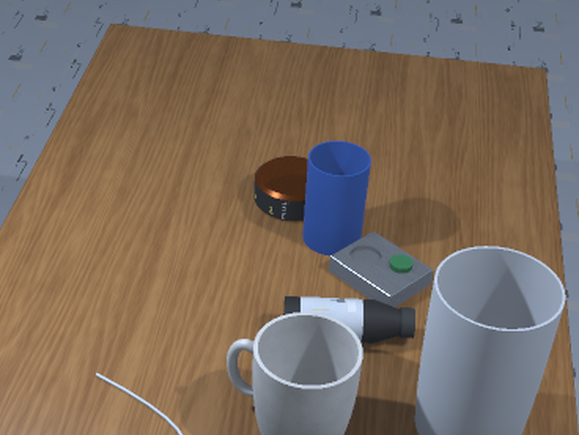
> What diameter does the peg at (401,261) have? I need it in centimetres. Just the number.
2.4
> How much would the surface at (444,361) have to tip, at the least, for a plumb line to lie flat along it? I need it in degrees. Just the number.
1
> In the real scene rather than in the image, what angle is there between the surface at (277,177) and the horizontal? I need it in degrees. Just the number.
0
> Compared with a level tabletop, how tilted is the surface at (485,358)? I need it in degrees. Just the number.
90
